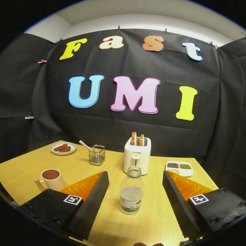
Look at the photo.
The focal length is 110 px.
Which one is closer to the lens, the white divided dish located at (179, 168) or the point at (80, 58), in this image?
The white divided dish located at (179, 168) is closest.
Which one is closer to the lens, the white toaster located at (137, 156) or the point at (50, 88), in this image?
The white toaster located at (137, 156) is closest.
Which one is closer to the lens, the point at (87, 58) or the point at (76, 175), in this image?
The point at (76, 175) is closest.
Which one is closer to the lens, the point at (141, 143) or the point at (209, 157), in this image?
The point at (141, 143) is closest.
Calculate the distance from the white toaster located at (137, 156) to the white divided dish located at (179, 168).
That's roughly 10.0 inches.
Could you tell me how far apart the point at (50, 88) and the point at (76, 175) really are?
Roughly 40.0 inches in a straight line.
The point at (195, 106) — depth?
Depth: 28.9 inches.
